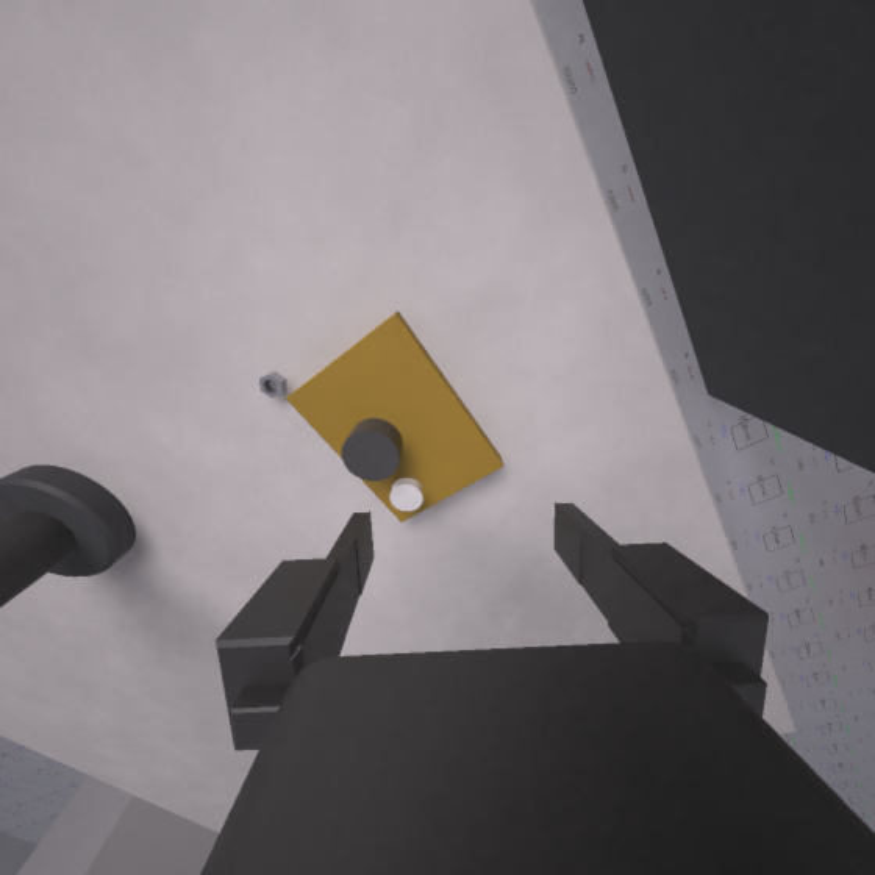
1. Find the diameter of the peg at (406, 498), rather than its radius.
2.1 cm
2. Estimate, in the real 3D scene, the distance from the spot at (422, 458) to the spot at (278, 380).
9.5 cm
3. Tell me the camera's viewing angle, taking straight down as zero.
26 degrees
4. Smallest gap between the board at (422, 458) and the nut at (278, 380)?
0.4 cm
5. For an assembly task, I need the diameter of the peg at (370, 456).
3.2 cm
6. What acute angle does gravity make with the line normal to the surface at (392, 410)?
0 degrees
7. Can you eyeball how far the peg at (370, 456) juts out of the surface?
1.7 cm
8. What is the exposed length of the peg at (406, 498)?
0.8 cm
